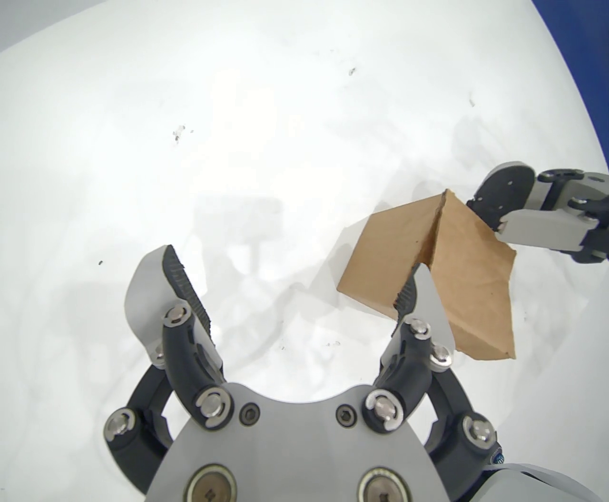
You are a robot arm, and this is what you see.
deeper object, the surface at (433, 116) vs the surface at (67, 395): the surface at (433, 116)
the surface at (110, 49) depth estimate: 163 mm
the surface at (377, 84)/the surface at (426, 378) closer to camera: the surface at (426, 378)
